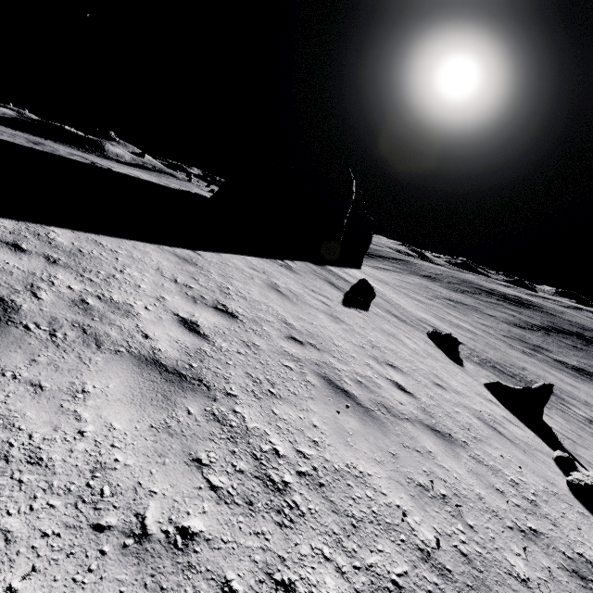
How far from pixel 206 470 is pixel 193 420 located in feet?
1.60

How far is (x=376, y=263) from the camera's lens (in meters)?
70.2

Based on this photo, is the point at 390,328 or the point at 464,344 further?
the point at 464,344

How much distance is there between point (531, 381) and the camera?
17906 mm

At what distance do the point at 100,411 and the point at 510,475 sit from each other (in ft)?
18.8

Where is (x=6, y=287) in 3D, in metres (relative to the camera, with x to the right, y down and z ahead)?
(-2.87, -0.09, 2.93)

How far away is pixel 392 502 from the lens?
9.36ft

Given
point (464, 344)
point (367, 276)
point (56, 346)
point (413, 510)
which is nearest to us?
point (56, 346)

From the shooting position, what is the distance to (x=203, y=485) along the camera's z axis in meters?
2.09

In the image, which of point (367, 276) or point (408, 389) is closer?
point (408, 389)

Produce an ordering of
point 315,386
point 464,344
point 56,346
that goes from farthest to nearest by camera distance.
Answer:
point 464,344 → point 315,386 → point 56,346

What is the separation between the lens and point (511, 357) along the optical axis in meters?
22.4

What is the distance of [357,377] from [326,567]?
3421mm

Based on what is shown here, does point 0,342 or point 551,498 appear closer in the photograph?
point 0,342

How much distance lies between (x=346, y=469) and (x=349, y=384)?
1922mm

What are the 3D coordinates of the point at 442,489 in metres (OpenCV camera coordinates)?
(1.69, 2.24, 3.44)

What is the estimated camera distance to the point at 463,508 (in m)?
3.32

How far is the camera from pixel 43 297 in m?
3.07

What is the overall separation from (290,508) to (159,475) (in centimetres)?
100

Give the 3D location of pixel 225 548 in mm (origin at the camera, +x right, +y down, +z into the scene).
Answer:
(-429, 1528, 1794)

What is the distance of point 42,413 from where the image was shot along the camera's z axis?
1.98 metres

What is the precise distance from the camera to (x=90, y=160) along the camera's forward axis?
16.7 m

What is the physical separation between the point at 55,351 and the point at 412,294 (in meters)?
34.4
